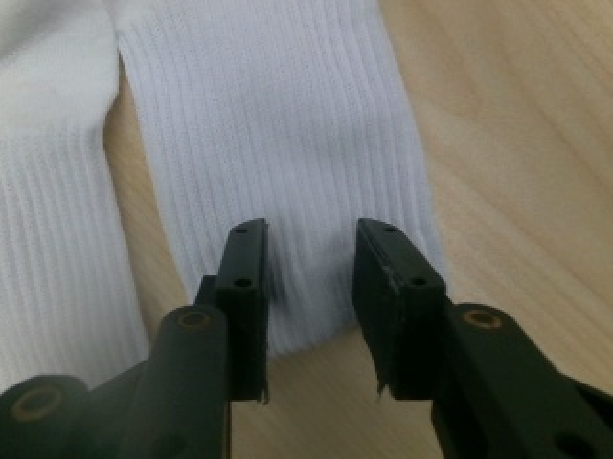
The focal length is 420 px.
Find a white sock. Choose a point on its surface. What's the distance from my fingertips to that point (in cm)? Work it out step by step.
Where the fingertips would meet: pixel (308, 253), depth: about 11.2 cm
White sock: pixel (282, 138), depth: about 11.5 cm
Forward = object depth - fingertip depth = 11.5 - 11.2 = 0.3 cm
Right of the fingertips: about -0.7 cm
Down from the fingertips: about -3.2 cm
Distance = sqrt(forward^2 + right^2 + down^2) = sqrt(0.3^2 + (-0.7)^2 + (-3.2)^2) = 3.3 cm
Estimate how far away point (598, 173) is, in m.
0.113
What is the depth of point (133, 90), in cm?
11.6
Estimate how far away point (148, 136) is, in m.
0.116
